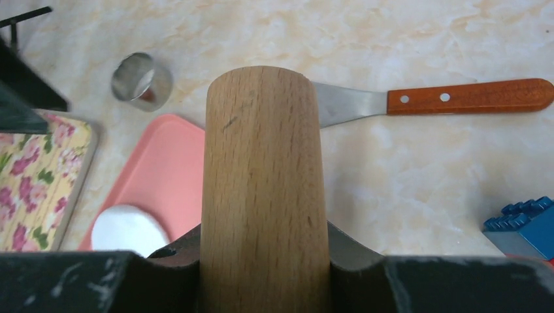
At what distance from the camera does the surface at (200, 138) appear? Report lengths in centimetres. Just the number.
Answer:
32.8
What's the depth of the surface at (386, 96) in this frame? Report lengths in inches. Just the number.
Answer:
10.3
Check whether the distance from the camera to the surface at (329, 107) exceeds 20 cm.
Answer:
yes
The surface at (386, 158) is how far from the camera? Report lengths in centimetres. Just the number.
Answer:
25.2
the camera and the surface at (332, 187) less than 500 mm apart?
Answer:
yes
